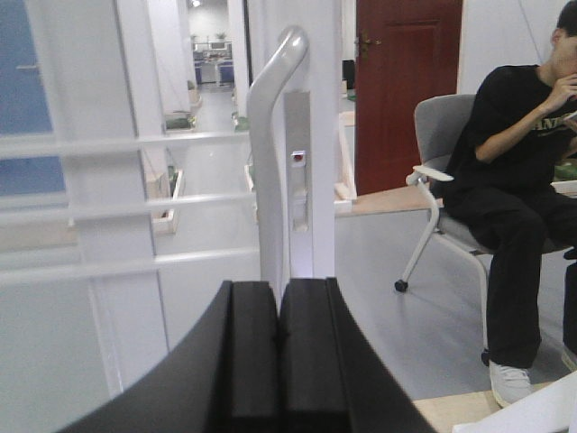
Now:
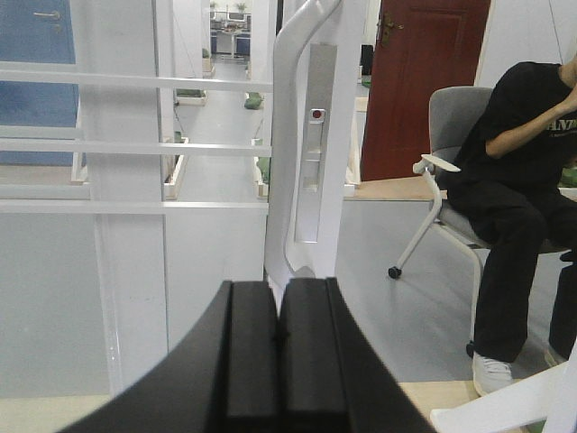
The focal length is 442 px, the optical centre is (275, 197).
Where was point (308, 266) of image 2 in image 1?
hidden
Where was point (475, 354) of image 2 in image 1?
[491, 362]
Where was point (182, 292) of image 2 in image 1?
hidden
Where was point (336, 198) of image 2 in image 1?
[328, 231]
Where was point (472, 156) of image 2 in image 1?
[464, 163]
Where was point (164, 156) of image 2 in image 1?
[152, 213]
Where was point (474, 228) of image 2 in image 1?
[474, 235]
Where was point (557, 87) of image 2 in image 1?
[538, 88]
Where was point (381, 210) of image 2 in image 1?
[381, 223]
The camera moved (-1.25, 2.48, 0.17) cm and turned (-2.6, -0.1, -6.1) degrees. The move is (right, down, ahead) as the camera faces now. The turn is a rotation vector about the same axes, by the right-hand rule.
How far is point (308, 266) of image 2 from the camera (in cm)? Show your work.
Match in image 1: hidden, so can't triangulate
Depth by eye ≈ 51.6 cm
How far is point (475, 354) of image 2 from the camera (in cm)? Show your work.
Match in image 1: (491, 362)
Lens distortion: small
Corrected for the turn = (491, 362) rotated by (2.6, 0.1, 6.1) degrees = (471, 361)
Shift in y = 361 - 354 = 7 px, too small to triangulate
Depth by eye ≈ 142.0 cm
